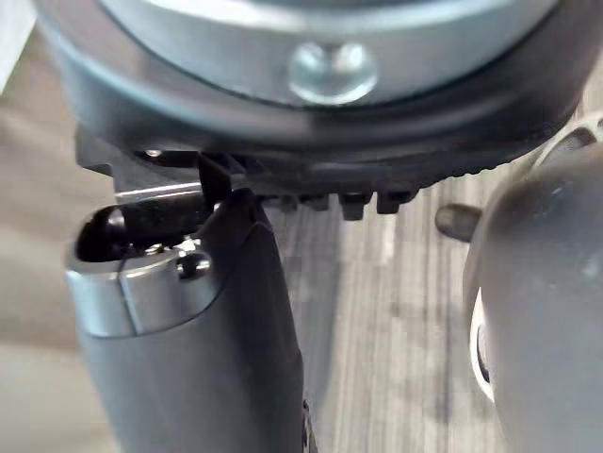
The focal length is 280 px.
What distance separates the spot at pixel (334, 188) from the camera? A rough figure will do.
In camera coordinates, the spot at pixel (334, 188) has a depth of 8 centimeters.
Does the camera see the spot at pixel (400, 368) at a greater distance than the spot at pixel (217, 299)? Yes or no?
yes
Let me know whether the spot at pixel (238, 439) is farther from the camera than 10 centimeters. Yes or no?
no
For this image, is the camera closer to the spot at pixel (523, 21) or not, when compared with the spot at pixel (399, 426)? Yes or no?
yes
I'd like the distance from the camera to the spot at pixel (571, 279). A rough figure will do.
The distance from the camera to the spot at pixel (571, 279) comes out to 8 centimeters.
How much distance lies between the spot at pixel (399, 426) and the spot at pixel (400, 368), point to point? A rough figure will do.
Going straight from the spot at pixel (399, 426) to the spot at pixel (400, 368) covers 10 centimeters.
